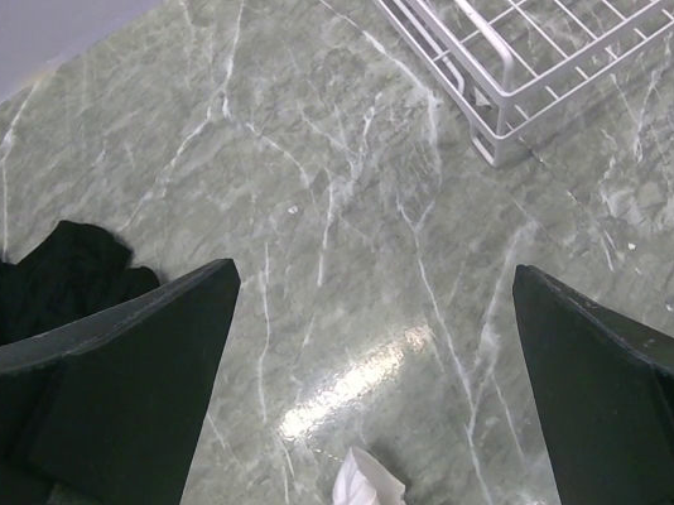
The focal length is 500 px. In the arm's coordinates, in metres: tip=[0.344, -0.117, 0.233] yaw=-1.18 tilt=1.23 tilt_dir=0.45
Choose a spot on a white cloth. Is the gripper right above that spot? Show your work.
White cloth: at (365, 489)
Going straight down, the gripper lands at: (431, 342)
Offset right in the image ≈ -0.034 m
Offset up in the image ≈ -0.088 m
Image right, in the arm's axes = (cos(yaw), sin(yaw)) = (cos(-1.18), sin(-1.18)) = (0.381, -0.925)
Image up, in the arm's axes = (-sin(yaw), cos(yaw)) = (0.925, 0.381)
Move = offset right * image right + offset up * image up = -0.034 * (0.381, -0.925) + (-0.088) * (0.925, 0.381) = (-0.094, -0.002) m
New position = tip + move = (0.344, -0.117) + (-0.094, -0.002) = (0.250, -0.119) m
Distance to move = sqrt((-0.094)^2 + (-0.002)^2) = 0.094 m
Lined up (within 0.02 m)? 0.094 >= 0.02, so no
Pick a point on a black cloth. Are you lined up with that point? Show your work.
Black cloth: at (76, 274)
Going straight down, the gripper lands at: (431, 342)
Offset right in the image ≈ -0.270 m
Offset up in the image ≈ 0.045 m
Image right, in the arm's axes = (cos(yaw), sin(yaw)) = (cos(-1.18), sin(-1.18)) = (0.381, -0.925)
Image up, in the arm's axes = (-sin(yaw), cos(yaw)) = (0.925, 0.381)
Move = offset right * image right + offset up * image up = -0.270 * (0.381, -0.925) + 0.045 * (0.925, 0.381) = (-0.061, 0.267) m
New position = tip + move = (0.344, -0.117) + (-0.061, 0.267) = (0.283, 0.150) m
Distance to move = sqrt((-0.061)^2 + 0.267^2) = 0.274 m
Lined up (within 0.02 m)? 0.274 >= 0.02, so no
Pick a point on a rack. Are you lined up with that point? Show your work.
Rack: at (523, 4)
Going straight down, the gripper lands at: (431, 342)
Offset right in the image ≈ 0.083 m
Offset up in the image ≈ 0.284 m
Image right, in the arm's axes = (cos(yaw), sin(yaw)) = (cos(-1.18), sin(-1.18)) = (0.381, -0.925)
Image up, in the arm's axes = (-sin(yaw), cos(yaw)) = (0.925, 0.381)
Move = offset right * image right + offset up * image up = 0.083 * (0.381, -0.925) + 0.284 * (0.925, 0.381) = (0.294, 0.031) m
New position = tip + move = (0.344, -0.117) + (0.294, 0.031) = (0.638, -0.086) m
Distance to move = sqrt(0.294^2 + 0.031^2) = 0.296 m
Lined up (within 0.02 m)? 0.296 >= 0.02, so no
